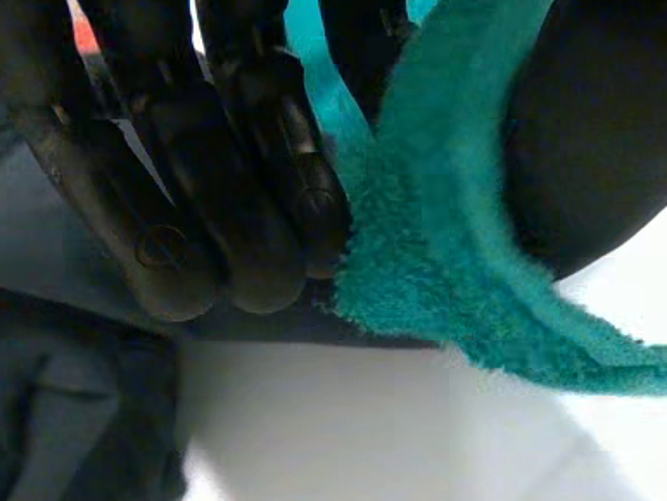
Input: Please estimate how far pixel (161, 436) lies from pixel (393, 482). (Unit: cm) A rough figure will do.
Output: 7 cm
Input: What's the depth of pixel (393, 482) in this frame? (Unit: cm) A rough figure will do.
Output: 17 cm
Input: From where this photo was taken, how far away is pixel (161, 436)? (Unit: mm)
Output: 186 mm
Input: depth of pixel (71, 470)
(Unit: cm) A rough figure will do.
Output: 17 cm
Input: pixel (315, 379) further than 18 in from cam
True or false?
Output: false
